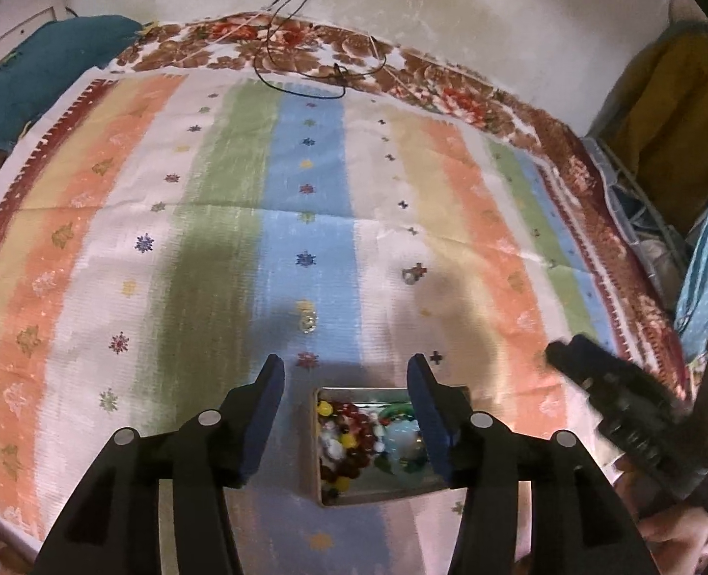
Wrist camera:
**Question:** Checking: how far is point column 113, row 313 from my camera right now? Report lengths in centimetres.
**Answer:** Estimated at 22.8 cm.

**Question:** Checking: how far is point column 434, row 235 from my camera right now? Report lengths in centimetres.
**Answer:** Estimated at 41.8 cm.

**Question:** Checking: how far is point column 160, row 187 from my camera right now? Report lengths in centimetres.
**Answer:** Estimated at 31.6 cm.

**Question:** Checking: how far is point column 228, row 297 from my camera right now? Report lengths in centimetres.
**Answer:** Estimated at 28.4 cm.

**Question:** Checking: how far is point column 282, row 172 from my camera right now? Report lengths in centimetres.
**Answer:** Estimated at 39.2 cm.

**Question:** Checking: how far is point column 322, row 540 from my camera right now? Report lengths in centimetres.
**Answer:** Estimated at 19.0 cm.

